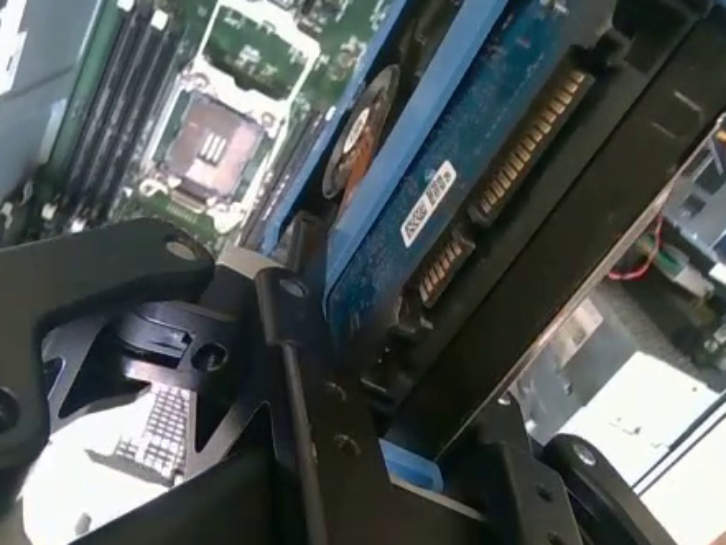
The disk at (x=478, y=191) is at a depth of 10.0 cm.
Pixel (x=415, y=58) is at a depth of 14.9 cm.
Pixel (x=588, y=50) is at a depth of 8.9 cm.
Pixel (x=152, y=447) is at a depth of 55.0 cm.
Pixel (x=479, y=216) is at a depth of 9.9 cm.
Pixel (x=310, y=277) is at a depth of 12.9 cm.
